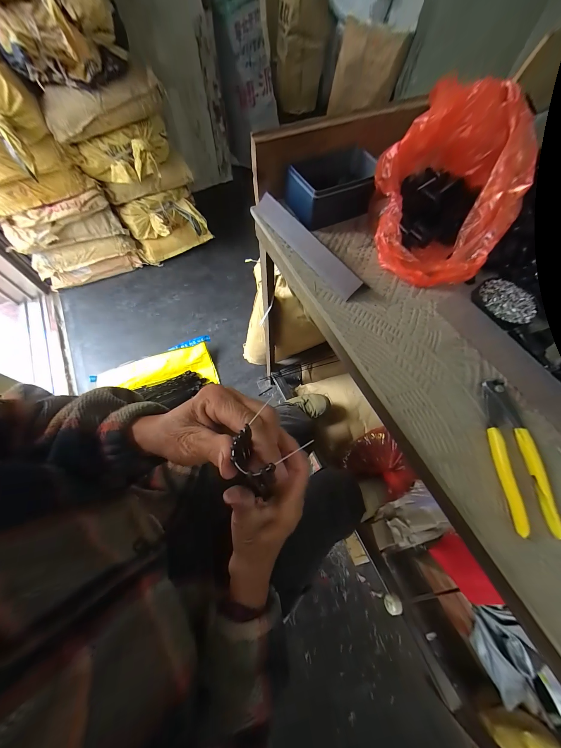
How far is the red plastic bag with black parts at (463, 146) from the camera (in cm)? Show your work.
Edge pixels: (518, 85), (387, 270)
Real size ≈ 31.9 cm
Size in the image = √((518 - 387)² + (270 - 85)²) = 227 px
Focal length ≈ 260 px
Distance = focal length · real size / size in the image = 260 · 31.9 / 227 = 36.5 cm
